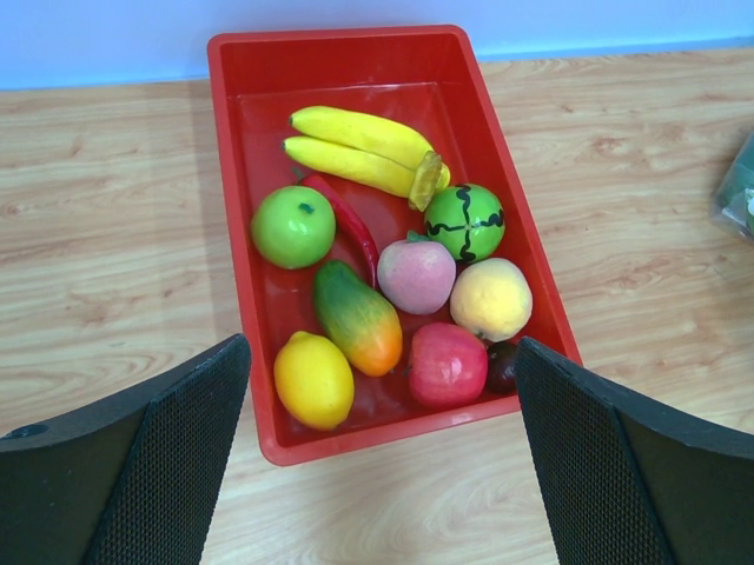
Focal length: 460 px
The gripper needs to line up with the green apple @ (295, 218); what side-to-side move does that take?
[A] right by 8.3 cm [B] left by 8.3 cm
[B]
What forward advance puts the fingertips level with the green apple @ (295, 218)?
[A] 45.4 cm [B] 24.1 cm
[B]
